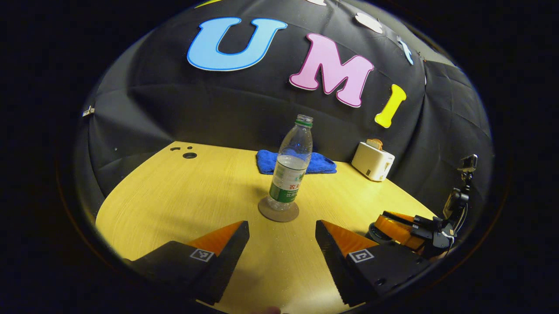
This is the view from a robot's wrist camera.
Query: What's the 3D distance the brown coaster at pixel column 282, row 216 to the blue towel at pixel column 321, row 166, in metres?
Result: Roughly 0.356 metres
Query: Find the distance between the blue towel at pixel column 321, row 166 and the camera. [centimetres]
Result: Roughly 58.2 centimetres
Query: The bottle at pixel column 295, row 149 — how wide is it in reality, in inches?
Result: Roughly 2.3 inches
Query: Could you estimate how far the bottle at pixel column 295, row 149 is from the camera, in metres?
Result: Roughly 0.240 metres
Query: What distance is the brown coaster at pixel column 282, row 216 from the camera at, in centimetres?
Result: Roughly 29.1 centimetres
